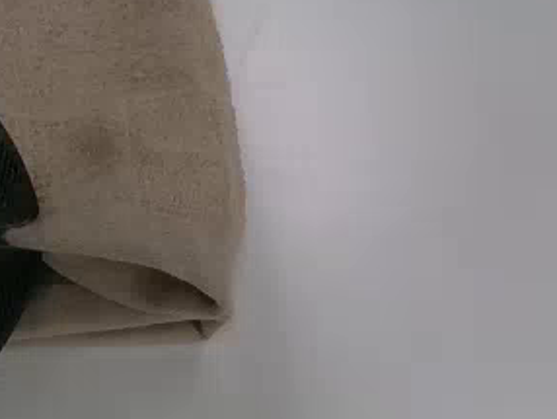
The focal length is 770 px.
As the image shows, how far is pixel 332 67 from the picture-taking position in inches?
13.60

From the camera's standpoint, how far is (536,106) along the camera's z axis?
0.393 m

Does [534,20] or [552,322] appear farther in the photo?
[534,20]

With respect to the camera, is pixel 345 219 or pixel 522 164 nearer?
pixel 345 219

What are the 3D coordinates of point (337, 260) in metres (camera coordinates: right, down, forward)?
(0.022, 0.019, 0.285)

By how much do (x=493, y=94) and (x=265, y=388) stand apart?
21.3 cm

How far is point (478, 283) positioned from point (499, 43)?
0.162 m

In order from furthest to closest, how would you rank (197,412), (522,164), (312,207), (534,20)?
(534,20) → (522,164) → (312,207) → (197,412)

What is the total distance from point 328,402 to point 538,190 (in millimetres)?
166

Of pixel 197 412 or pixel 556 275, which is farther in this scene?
pixel 556 275

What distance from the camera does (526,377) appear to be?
0.946 ft

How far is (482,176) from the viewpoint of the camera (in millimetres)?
345

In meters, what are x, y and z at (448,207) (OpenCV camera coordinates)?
(0.072, -0.001, 0.325)

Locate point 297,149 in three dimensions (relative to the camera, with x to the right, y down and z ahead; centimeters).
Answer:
(0.7, -2.4, 30.8)

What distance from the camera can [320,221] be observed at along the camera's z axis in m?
0.293

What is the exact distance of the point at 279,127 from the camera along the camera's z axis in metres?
0.312

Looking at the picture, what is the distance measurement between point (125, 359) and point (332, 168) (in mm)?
121

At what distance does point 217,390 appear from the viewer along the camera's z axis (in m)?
0.236

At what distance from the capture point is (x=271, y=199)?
11.36 inches

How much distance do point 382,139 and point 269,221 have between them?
0.077m

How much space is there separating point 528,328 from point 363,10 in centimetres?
17.3

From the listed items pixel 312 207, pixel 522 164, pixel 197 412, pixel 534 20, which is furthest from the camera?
pixel 534 20

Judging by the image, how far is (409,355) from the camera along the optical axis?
273 millimetres
